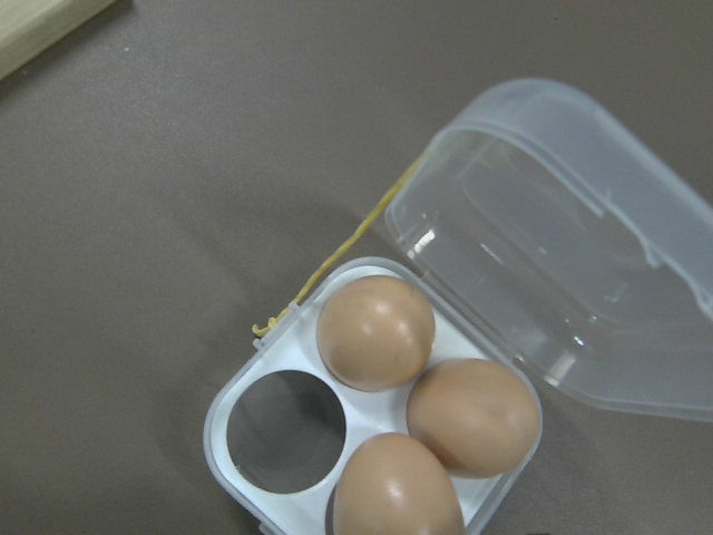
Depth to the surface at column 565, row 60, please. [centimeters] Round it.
roughly 29 cm

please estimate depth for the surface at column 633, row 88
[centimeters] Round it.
roughly 30 cm

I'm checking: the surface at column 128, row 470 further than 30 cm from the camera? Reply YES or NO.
NO

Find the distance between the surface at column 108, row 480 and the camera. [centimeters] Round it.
roughly 20 cm

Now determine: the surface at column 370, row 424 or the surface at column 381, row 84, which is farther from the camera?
the surface at column 381, row 84

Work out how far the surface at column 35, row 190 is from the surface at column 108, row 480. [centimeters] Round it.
roughly 12 cm

